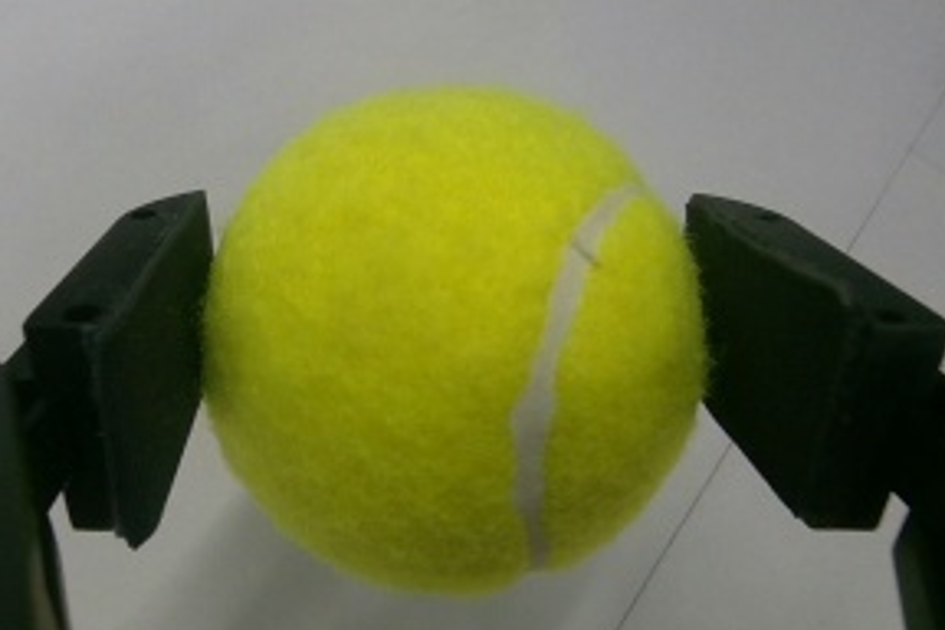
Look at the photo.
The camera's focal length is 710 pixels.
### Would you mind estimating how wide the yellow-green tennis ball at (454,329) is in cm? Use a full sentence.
Side to side, the width of the yellow-green tennis ball at (454,329) is about 6.6 centimeters.

